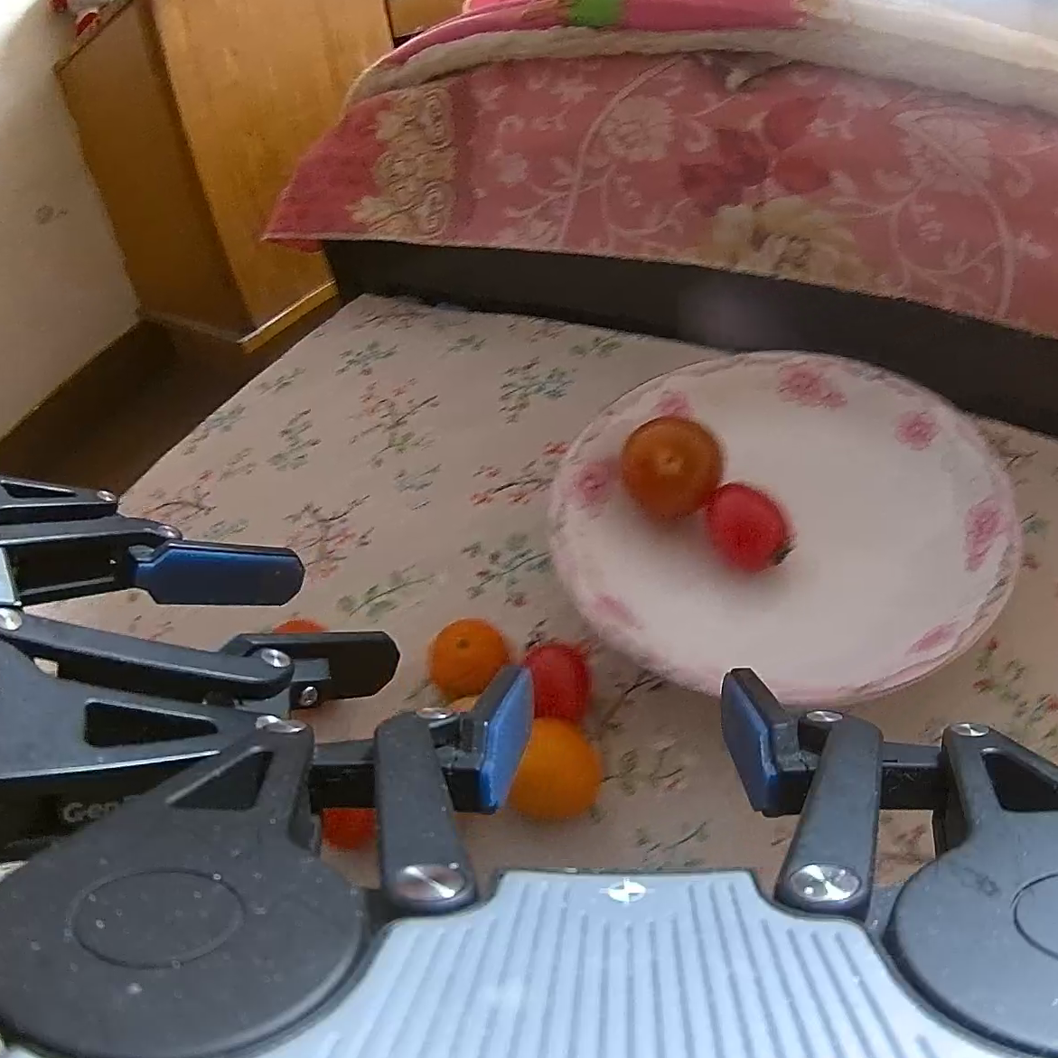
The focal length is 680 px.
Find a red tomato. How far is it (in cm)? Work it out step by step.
Position in the image: (746, 524)
Opposite edges: (712, 494), (780, 561)
Apparent size = √((780 − 712)² + (561 − 494)²) = 95 px
Real size ≈ 3.6 cm
Depth = focal length × real size / apparent size = 680 × 3.6 / 95 = 25.8 cm
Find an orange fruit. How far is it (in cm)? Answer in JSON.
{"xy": [465, 655], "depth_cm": 22.6}
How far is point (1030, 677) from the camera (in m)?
0.21
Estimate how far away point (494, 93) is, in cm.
34.7
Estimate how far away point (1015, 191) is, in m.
0.24
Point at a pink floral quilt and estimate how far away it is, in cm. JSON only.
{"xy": [701, 157], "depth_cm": 31.0}
